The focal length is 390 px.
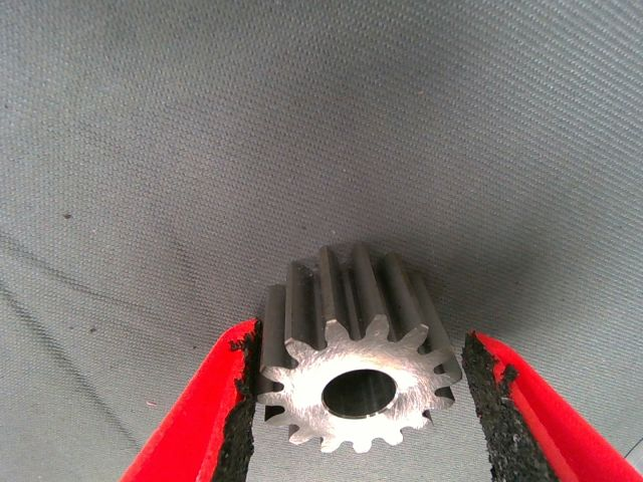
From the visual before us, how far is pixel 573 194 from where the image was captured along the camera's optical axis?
0.086m

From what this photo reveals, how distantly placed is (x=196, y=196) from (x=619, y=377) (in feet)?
0.451

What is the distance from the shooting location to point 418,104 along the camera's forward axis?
73 mm

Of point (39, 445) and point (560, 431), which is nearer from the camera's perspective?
point (560, 431)

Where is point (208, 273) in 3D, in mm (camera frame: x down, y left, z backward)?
(7, 27, -89)

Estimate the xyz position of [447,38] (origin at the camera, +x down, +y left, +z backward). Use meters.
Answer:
(-0.036, -0.021, -0.068)

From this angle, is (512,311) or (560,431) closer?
(560,431)

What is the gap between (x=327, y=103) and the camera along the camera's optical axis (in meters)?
0.072

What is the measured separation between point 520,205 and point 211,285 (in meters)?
0.073

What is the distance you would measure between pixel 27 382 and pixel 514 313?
0.435ft

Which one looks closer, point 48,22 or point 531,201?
point 48,22

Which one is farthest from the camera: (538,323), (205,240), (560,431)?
(538,323)

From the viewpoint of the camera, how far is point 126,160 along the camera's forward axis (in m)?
0.074

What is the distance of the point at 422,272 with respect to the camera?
0.308 feet

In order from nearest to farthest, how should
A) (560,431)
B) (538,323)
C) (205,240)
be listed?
(560,431), (205,240), (538,323)

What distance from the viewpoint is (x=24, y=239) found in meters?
0.081

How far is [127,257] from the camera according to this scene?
85 mm

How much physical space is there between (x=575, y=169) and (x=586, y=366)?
7.0cm

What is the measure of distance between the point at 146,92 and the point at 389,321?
6.3 centimetres

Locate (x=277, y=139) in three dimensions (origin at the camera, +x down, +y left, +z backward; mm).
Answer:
(-20, 10, -74)

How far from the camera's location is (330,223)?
0.085 metres

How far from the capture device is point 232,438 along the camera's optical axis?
6.7 cm
